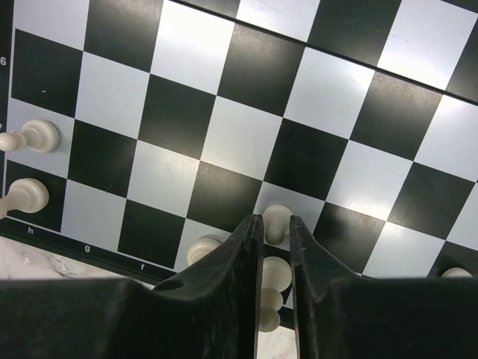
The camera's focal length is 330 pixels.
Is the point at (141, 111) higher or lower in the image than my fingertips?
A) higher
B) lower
A
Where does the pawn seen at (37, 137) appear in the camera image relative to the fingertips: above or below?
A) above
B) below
A
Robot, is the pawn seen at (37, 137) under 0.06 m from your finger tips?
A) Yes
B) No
B
